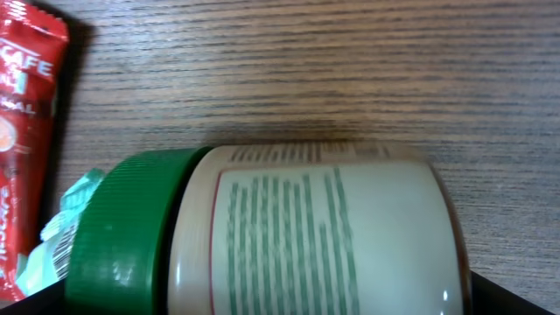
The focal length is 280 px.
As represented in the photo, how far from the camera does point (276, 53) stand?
10.2cm

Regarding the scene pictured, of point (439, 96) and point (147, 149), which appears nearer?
point (439, 96)

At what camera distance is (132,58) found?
4.29 inches

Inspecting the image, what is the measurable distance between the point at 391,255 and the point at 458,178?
70 mm

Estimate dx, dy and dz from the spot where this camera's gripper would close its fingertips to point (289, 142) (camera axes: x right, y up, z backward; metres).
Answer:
(0.005, 0.041, -0.017)

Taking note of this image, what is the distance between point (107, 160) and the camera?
0.408 feet

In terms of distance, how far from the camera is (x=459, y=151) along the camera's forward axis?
0.342 feet

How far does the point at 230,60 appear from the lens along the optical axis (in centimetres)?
10.5

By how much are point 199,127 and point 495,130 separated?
11.1cm

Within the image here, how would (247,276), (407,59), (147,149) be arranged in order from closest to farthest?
(247,276), (407,59), (147,149)

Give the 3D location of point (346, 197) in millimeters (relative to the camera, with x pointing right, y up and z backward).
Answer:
(15, -9, -63)

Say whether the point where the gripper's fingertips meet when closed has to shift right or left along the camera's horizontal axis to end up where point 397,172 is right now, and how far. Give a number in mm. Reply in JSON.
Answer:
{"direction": "right", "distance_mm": 29}

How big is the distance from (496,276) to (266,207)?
4.60 inches

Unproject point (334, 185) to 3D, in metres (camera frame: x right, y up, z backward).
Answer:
(0.013, -0.007, -0.066)

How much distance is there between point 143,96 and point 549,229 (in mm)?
168

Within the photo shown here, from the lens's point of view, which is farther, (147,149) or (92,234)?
(147,149)

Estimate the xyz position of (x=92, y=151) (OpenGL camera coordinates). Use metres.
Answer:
(-0.082, 0.002, -0.124)

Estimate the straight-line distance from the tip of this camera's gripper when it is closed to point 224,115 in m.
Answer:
0.057

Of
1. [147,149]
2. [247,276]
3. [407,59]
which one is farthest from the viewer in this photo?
[147,149]

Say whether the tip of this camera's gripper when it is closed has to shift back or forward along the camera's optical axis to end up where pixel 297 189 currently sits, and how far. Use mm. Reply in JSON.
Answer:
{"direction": "back", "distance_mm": 30}

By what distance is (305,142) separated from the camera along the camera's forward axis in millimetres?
111

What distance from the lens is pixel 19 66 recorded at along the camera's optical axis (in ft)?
0.340

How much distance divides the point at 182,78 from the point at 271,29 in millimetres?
39

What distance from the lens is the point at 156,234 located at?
62 millimetres

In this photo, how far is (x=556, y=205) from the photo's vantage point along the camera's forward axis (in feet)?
0.348

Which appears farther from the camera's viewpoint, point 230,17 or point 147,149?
point 147,149

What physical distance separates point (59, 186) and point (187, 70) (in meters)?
0.087
